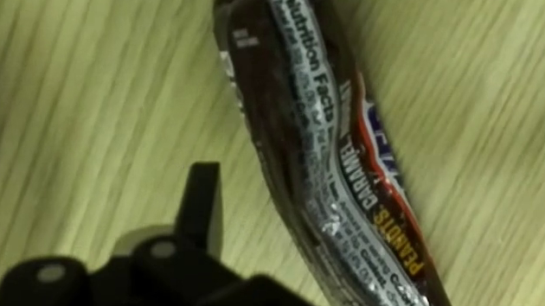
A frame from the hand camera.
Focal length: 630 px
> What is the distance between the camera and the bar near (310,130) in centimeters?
Around 15.8 centimetres
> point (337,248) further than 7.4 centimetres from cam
Yes
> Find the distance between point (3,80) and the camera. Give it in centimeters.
Around 18.1 centimetres
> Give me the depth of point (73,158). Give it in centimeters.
Around 18.8 centimetres
